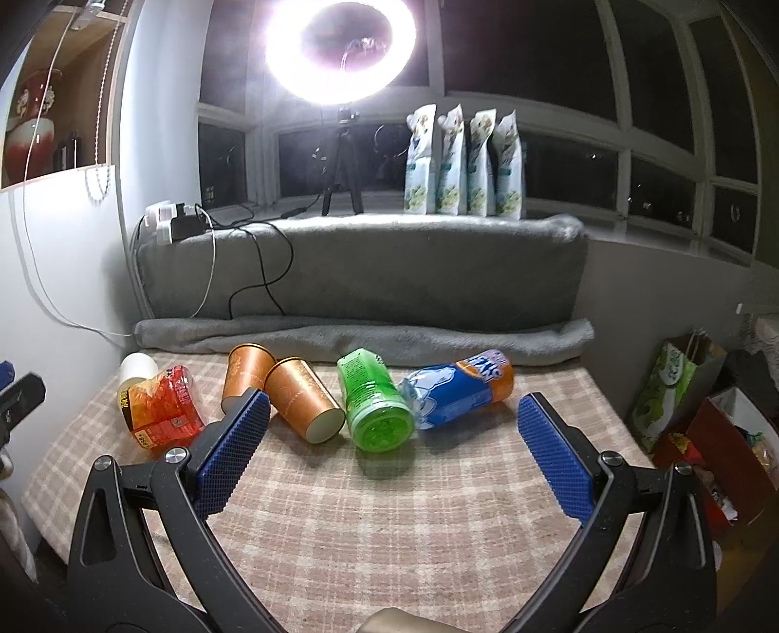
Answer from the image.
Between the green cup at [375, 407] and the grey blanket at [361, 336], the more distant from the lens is the grey blanket.
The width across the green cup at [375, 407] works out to 57 mm.
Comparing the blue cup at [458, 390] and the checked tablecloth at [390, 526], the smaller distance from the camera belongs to the checked tablecloth.
